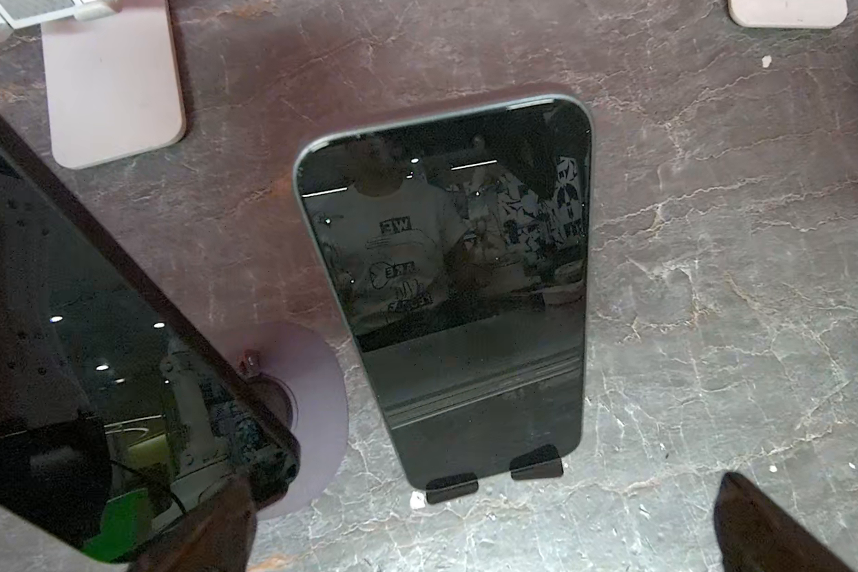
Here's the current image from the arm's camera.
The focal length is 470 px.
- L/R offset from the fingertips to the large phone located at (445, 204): 0.9 cm to the left
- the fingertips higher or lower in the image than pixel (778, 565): higher
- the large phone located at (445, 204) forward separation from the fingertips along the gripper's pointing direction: 4.1 cm
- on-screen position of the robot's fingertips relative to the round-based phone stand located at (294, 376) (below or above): below
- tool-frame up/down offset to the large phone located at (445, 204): 4.4 cm up
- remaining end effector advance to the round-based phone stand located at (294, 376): 11.0 cm
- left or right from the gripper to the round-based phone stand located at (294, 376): left
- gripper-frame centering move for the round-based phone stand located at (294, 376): 9.2 cm to the left, 7.1 cm down
